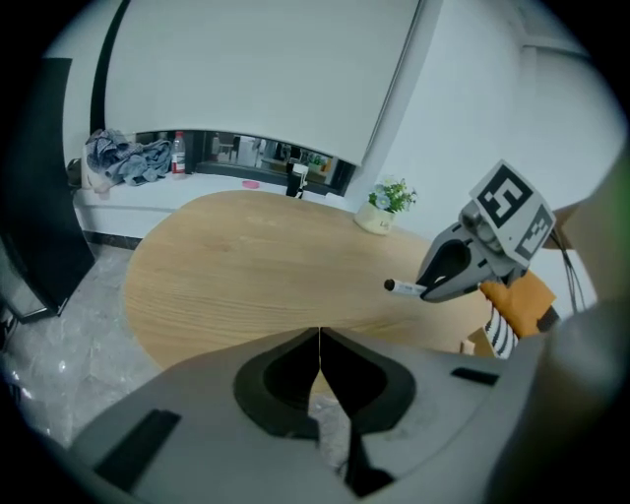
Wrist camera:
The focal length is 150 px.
- what depth is the surface at (450,231) at
A) 17 cm
B) 4 cm
C) 2 cm
D) 8 cm
- A
- what depth is the surface at (422,324) at
A) 78 cm
B) 10 cm
C) 20 cm
D) 39 cm
- C
- what depth is the surface at (282,220) at
A) 33 cm
B) 12 cm
C) 20 cm
D) 54 cm
- A
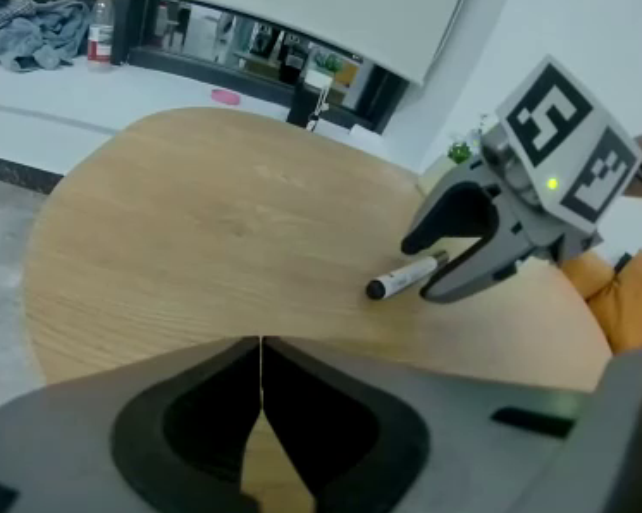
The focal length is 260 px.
- what depth is the surface at (126,319) at
A) 7 cm
B) 11 cm
- B
- what depth is the surface at (119,217) at
A) 7 cm
B) 14 cm
C) 3 cm
- B
- what depth is the surface at (200,155) at
A) 51 cm
B) 24 cm
C) 107 cm
D) 11 cm
- B
